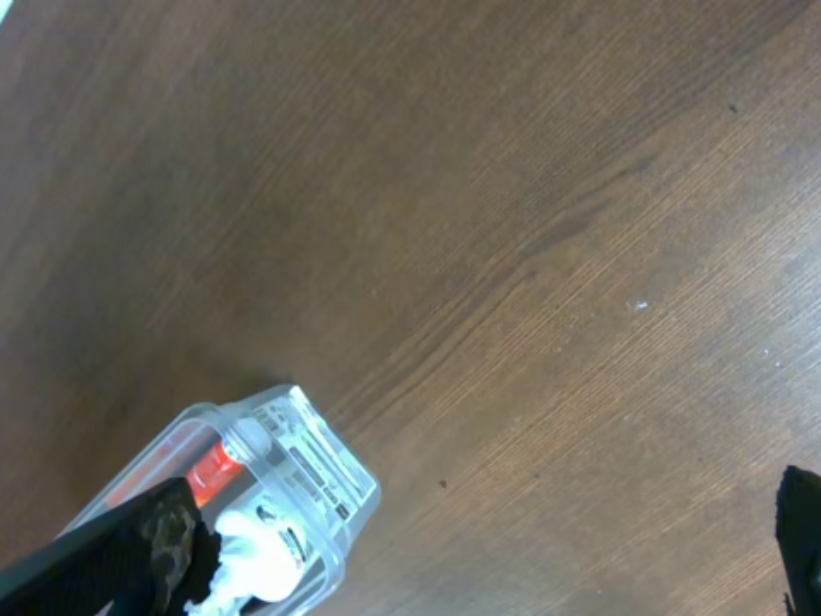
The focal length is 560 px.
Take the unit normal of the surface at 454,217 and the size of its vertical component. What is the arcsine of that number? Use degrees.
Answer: 90 deg
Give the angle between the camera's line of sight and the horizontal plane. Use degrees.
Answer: 69 deg
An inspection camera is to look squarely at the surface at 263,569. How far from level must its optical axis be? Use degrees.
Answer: 75 deg
